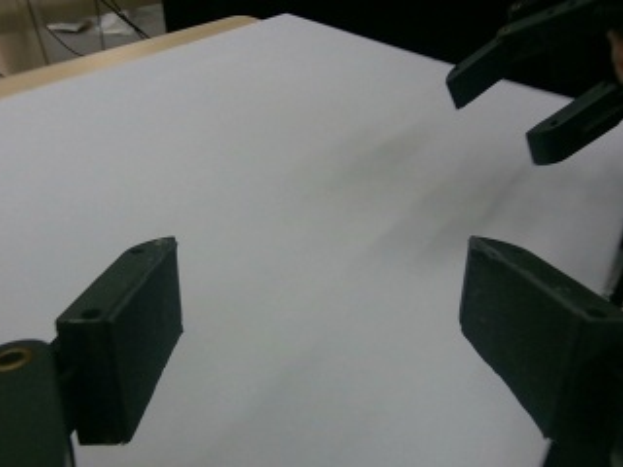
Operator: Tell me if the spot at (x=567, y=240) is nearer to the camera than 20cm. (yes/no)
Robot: No
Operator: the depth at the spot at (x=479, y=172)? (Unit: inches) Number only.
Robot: 14.6
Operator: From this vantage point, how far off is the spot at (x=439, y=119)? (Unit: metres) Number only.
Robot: 0.438
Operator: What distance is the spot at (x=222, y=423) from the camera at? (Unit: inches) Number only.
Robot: 7.5
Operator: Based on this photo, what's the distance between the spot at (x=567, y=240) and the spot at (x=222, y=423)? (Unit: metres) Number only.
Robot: 0.270
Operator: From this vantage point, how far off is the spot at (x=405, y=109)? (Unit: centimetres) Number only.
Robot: 44.5
